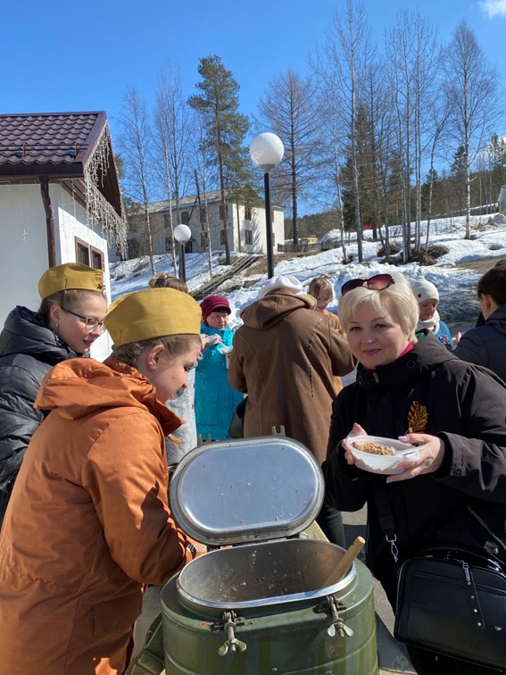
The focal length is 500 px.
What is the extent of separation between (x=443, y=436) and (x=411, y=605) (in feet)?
1.73

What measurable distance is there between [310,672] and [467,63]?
115 feet

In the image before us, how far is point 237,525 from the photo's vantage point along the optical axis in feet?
4.59

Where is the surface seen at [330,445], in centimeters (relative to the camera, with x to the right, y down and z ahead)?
(31, 43, 203)

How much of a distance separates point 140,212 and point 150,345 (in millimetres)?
42329

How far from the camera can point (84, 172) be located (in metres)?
7.29

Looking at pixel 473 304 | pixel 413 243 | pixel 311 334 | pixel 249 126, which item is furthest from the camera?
pixel 249 126

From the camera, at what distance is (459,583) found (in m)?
1.49

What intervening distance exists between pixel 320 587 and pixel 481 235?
104 ft

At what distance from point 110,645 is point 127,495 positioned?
480mm

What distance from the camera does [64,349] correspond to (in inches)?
94.0

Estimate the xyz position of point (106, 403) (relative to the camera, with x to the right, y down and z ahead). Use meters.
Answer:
(-0.38, 0.17, 1.29)

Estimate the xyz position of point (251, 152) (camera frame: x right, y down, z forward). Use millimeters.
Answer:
(-28, -2802, 7597)

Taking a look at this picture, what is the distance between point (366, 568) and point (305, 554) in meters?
0.22

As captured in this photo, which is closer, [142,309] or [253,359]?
[142,309]

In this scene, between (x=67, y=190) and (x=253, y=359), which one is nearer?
(x=253, y=359)

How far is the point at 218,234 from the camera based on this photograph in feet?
144

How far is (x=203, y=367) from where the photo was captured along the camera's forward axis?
14.4ft

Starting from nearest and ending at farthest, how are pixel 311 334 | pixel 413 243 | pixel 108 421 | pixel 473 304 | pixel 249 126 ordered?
pixel 108 421, pixel 311 334, pixel 473 304, pixel 413 243, pixel 249 126

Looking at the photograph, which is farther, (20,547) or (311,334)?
(311,334)

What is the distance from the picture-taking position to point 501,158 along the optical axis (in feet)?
171

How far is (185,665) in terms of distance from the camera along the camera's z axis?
3.61 feet

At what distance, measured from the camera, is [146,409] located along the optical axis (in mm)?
1392
